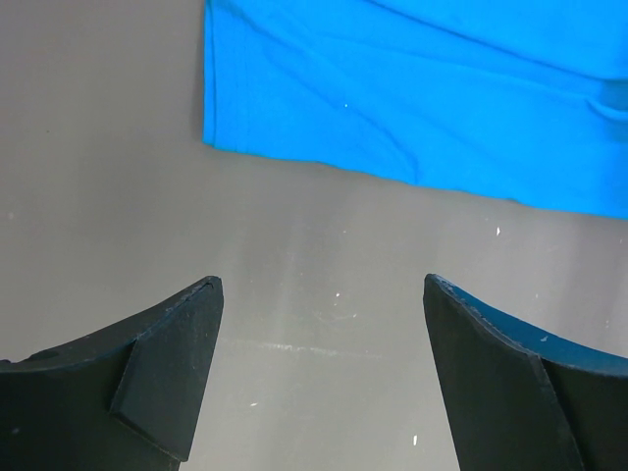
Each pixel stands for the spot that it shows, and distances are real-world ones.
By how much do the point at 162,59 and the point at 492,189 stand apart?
0.255 m

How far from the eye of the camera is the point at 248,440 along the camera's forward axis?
0.842ft

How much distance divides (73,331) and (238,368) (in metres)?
0.099

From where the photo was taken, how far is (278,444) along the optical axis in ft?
0.868

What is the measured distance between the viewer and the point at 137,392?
8.3 cm

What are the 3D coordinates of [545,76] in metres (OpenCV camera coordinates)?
(0.193, -0.137, 0.324)

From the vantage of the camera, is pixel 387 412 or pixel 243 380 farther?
pixel 387 412

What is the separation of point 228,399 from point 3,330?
132 mm

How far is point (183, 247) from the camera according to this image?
23.3cm

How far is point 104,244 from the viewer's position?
0.712 ft

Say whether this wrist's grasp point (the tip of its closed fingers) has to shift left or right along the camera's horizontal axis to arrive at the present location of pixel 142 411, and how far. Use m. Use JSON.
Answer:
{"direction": "left", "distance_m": 0.040}

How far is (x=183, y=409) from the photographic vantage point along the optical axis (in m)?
0.108

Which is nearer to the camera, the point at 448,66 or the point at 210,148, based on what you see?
the point at 210,148

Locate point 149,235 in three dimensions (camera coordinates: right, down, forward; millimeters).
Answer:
(-100, 0, 225)

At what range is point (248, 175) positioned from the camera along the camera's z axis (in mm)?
244

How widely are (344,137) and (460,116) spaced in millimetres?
100

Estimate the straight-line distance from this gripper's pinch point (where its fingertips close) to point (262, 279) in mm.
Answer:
110

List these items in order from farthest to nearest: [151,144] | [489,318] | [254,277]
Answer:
[254,277] → [151,144] → [489,318]

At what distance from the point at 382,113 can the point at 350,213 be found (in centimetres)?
7.3

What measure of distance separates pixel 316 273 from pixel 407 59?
0.167 meters

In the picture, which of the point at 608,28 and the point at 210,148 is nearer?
the point at 210,148

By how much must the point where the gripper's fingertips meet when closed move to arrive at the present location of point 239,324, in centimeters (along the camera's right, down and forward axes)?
(-5.2, 3.8, 10.0)

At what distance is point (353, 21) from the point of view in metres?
0.261

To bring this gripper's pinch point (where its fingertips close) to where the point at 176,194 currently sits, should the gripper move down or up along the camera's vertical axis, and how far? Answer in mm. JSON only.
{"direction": "up", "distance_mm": 44}

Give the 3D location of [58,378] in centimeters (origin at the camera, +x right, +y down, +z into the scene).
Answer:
(-4.0, 2.2, 5.8)

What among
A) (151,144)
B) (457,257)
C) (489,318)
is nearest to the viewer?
(489,318)

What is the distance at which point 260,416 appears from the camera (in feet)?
0.848
